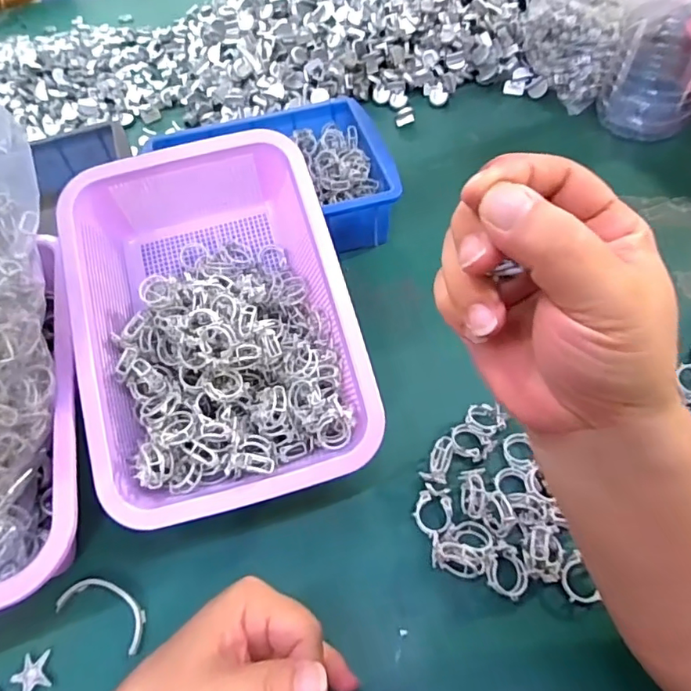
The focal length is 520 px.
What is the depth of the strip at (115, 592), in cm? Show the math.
Opposite edges: (61, 594), (142, 643)
Actual size ≈ 6.3 cm
Size in the image = sqrt((142 - 61)^2 + (643 - 594)^2) = 95 px
Distance = focal length * actual size / size in the image = 520 * 6.3 / 95 = 34.5 cm
